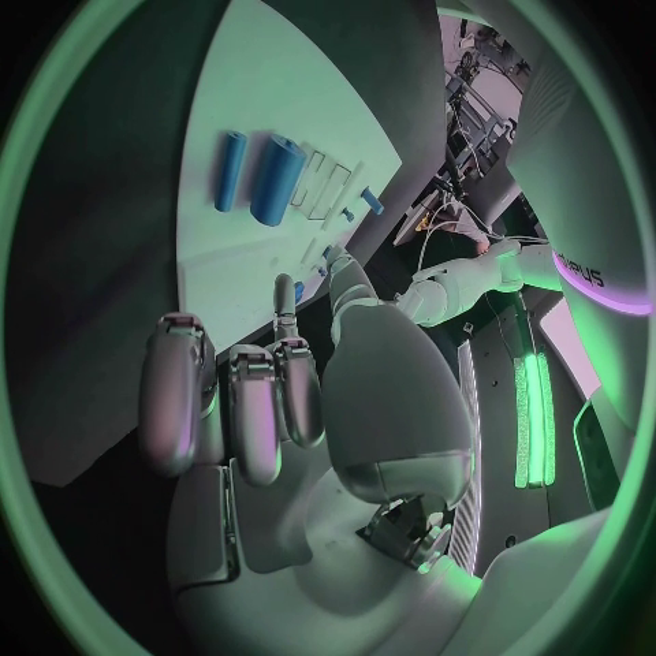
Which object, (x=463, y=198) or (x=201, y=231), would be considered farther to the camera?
(x=463, y=198)

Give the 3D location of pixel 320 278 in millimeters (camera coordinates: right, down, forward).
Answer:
(-6, -106, 488)

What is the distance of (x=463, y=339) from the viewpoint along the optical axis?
2628 mm

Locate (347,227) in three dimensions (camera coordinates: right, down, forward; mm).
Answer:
(52, -166, 360)

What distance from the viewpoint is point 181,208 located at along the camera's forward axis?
0.337ft

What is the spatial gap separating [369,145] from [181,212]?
0.240m

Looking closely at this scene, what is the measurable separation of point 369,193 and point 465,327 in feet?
10.737

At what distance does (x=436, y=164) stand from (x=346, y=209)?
511 millimetres

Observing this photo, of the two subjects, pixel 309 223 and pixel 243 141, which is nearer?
pixel 243 141

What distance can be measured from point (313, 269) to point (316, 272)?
0.026 meters

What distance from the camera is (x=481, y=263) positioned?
35.7 centimetres

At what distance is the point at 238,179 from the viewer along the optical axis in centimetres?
12.5

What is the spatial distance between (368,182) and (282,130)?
199 millimetres

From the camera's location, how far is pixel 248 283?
0.250 meters

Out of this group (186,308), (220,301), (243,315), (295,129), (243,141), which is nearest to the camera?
(243,141)

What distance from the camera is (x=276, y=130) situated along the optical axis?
0.374 ft

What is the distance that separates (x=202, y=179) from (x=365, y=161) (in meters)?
0.226

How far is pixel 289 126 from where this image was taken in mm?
118

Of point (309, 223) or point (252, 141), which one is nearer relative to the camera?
point (252, 141)

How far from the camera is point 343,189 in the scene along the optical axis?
0.248 meters

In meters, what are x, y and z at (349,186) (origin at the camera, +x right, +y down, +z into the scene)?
(0.039, -0.168, 0.243)

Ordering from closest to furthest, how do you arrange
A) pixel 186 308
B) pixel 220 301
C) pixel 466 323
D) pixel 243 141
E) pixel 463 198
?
pixel 243 141 < pixel 186 308 < pixel 220 301 < pixel 463 198 < pixel 466 323

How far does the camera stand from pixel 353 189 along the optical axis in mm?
252
